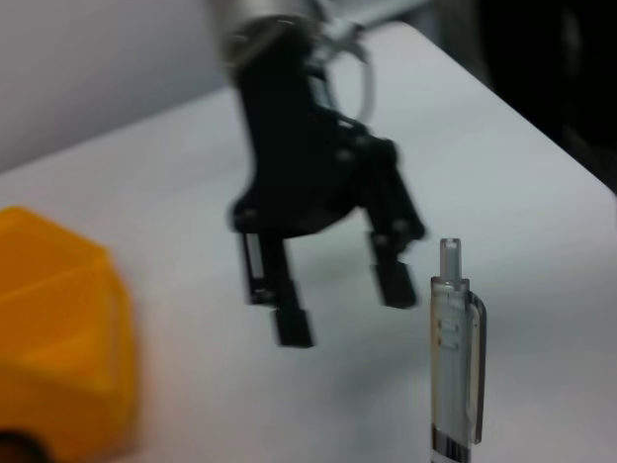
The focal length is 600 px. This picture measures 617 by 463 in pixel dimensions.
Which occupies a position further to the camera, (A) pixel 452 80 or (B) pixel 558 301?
(A) pixel 452 80

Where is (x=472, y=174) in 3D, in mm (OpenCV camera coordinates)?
(138, -48, 513)

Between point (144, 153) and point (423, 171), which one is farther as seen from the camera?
point (144, 153)

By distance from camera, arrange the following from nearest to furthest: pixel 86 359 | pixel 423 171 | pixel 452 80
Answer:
pixel 86 359
pixel 423 171
pixel 452 80

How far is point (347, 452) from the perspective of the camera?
1.145ft

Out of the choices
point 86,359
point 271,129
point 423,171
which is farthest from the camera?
point 423,171

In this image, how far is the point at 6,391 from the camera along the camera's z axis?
32.6 centimetres

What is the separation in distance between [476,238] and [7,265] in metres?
0.342

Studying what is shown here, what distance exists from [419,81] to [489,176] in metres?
0.191

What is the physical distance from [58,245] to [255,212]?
0.693 ft

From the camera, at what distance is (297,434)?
1.199ft

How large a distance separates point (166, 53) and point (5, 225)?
434mm

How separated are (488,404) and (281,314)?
0.462 feet

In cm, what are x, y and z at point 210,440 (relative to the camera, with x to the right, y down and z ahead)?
(-6.2, 13.1, 37.7)

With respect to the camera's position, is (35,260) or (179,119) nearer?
(35,260)

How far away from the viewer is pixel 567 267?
1.355 feet

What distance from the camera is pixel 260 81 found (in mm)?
287

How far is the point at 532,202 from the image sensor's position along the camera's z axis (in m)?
0.469

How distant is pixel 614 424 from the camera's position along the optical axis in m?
0.323

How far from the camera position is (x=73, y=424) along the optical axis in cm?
35.9

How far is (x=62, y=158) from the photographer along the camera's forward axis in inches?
28.91

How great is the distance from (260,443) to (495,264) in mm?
203

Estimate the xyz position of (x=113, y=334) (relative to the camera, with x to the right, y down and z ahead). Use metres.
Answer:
(-0.131, 0.069, 0.404)
